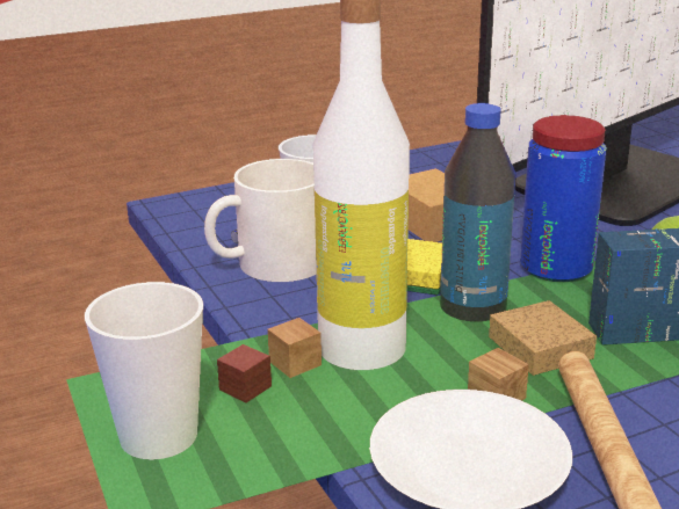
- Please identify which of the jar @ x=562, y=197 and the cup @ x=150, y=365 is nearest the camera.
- The nearer one is the cup.
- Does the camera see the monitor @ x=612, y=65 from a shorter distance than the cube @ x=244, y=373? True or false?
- false
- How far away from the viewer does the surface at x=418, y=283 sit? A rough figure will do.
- Depth: 94 cm.
